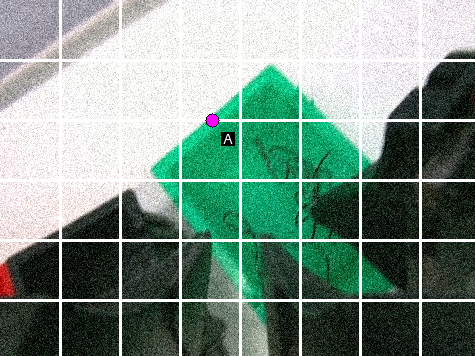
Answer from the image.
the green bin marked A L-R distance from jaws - left 2.0 centimeters
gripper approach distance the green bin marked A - 11.6 centimeters
